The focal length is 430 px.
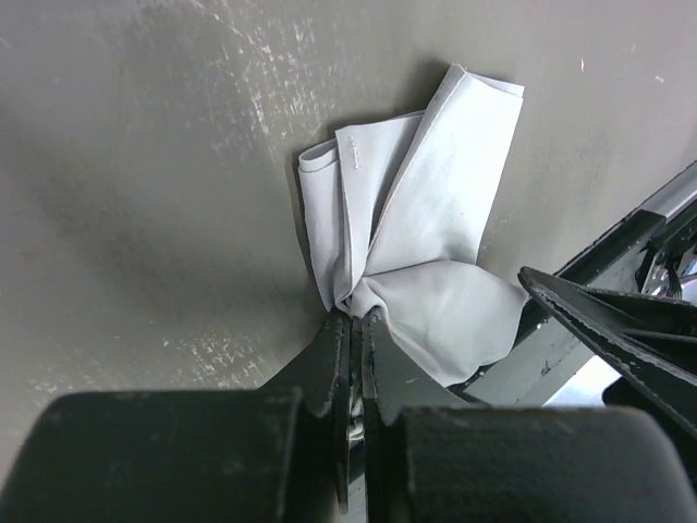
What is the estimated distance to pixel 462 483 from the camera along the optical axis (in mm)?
30

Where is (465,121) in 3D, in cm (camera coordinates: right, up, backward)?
(3.4, 4.3, -13.1)

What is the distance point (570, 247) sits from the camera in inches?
9.75

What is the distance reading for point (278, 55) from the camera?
0.096 m

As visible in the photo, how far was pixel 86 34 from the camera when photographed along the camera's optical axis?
0.074m

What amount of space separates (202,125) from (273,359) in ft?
0.266

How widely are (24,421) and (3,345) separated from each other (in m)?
0.024

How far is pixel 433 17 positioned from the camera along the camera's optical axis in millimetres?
115

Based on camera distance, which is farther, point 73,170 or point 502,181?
point 502,181

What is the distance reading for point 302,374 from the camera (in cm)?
8.7

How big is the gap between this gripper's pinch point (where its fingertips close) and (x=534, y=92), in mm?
106

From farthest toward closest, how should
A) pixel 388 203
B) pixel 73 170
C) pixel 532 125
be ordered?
1. pixel 532 125
2. pixel 388 203
3. pixel 73 170

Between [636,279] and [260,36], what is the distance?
1.194 ft

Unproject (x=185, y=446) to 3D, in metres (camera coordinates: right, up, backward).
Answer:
(-0.013, -0.014, -0.032)

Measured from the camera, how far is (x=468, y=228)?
6.25 inches

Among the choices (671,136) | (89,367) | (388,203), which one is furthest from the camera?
(671,136)

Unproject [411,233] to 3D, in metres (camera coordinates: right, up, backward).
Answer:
(0.019, 0.009, -0.142)

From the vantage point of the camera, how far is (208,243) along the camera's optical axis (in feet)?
0.356

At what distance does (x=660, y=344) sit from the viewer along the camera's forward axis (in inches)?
6.04

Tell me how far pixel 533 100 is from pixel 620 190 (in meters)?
0.131

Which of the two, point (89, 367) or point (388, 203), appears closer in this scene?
point (89, 367)

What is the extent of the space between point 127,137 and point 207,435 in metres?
0.075

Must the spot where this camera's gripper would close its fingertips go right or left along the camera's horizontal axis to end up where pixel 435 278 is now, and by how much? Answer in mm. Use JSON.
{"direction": "right", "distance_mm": 28}

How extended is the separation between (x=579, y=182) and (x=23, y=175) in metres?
0.225

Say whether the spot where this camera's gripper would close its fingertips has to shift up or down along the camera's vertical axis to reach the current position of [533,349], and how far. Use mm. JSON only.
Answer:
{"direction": "down", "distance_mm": 39}

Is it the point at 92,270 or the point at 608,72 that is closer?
the point at 92,270

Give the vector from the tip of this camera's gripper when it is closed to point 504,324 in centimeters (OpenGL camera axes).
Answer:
(6.0, -0.6, -2.2)
